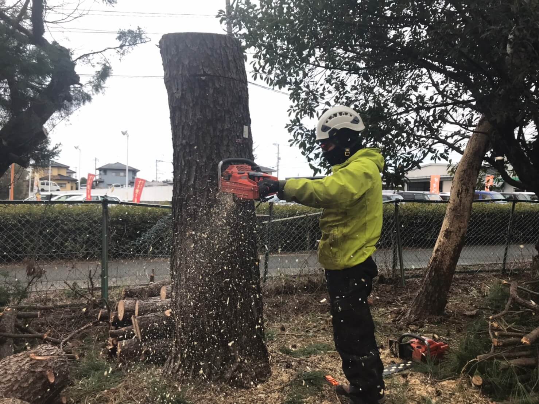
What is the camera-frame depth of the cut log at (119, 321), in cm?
336.7
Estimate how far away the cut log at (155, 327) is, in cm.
306.4
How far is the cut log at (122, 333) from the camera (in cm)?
314.1
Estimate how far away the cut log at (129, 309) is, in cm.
329.3
